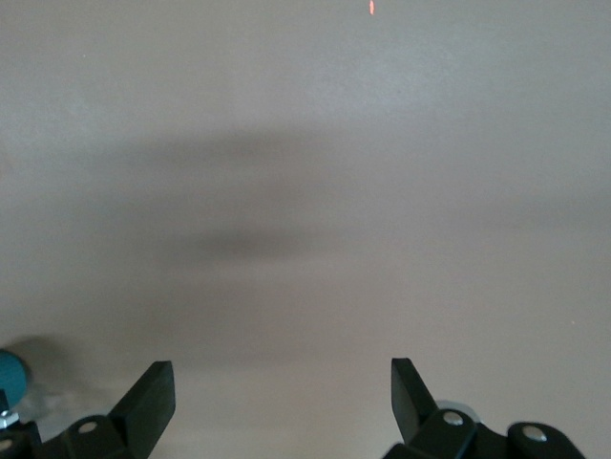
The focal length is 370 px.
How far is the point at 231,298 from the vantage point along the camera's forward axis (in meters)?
0.43

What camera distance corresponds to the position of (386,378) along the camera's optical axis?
0.46 m

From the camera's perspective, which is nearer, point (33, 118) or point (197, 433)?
point (33, 118)

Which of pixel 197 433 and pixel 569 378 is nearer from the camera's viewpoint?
pixel 569 378

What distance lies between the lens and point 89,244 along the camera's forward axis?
41.7 cm

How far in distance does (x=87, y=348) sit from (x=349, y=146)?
0.40m

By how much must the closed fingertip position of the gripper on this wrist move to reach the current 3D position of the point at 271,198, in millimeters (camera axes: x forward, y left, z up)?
(230, 28, 94)

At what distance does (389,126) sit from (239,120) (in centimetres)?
15.1

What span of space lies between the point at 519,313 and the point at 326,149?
0.29 metres

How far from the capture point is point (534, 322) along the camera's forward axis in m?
0.43

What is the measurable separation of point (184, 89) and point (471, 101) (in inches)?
11.08

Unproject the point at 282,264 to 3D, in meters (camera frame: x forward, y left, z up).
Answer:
(0.416, 0.029, -0.037)

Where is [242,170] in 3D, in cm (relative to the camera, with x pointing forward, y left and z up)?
(38.6, 6.8, 6.3)

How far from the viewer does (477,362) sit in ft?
1.47

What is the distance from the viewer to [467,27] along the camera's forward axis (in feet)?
1.11

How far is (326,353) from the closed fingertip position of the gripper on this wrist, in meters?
0.30

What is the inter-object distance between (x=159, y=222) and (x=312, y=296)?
190mm

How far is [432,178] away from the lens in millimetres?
382

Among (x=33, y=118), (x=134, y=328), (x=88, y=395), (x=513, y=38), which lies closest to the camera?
(x=513, y=38)

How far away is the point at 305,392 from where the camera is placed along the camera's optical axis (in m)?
0.47

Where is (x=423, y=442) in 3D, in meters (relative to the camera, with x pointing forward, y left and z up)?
(0.094, -0.030, -0.054)

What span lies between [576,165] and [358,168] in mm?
222

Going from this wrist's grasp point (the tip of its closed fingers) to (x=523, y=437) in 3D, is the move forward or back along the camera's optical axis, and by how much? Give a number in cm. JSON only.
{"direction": "back", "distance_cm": 7.0}

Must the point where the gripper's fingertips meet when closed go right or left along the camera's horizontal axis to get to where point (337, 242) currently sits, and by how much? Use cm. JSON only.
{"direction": "right", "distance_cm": 4.3}

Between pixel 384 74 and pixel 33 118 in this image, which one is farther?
pixel 33 118

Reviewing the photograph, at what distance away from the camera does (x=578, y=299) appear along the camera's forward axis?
1.371 ft

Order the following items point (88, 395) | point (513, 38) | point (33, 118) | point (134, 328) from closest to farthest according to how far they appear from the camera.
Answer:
point (513, 38), point (33, 118), point (134, 328), point (88, 395)
